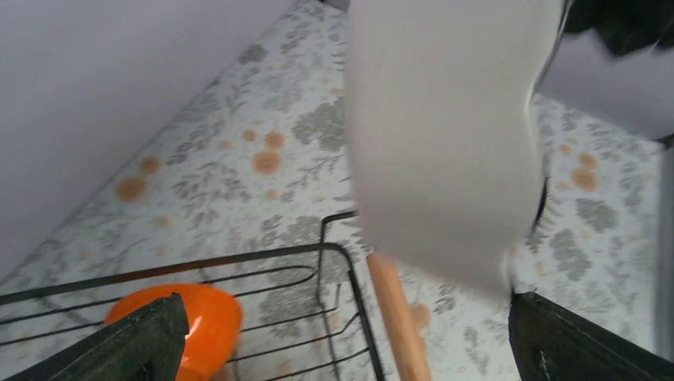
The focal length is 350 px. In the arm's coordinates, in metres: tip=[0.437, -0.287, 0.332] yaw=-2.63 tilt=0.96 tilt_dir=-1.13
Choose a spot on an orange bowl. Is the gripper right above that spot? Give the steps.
Orange bowl: at (211, 305)
Going straight down, the gripper lands at: (319, 367)
Offset right in the image ≈ -0.096 m
Offset up in the image ≈ 0.044 m
Image right, in the arm's axes = (cos(yaw), sin(yaw)) = (cos(-2.63), sin(-2.63)) = (-0.872, -0.490)
Image up, in the arm's axes = (-sin(yaw), cos(yaw)) = (0.490, -0.872)
Move = offset right × image right + offset up × image up = -0.096 × (-0.872, -0.490) + 0.044 × (0.490, -0.872) = (0.105, 0.009) m
New position = tip + move = (0.437, -0.287) + (0.105, 0.009) = (0.542, -0.278) m
Length of the move = √(0.105² + 0.009²) = 0.105 m
Lined up (within 0.02 m)? 0.105 ≥ 0.02, so no
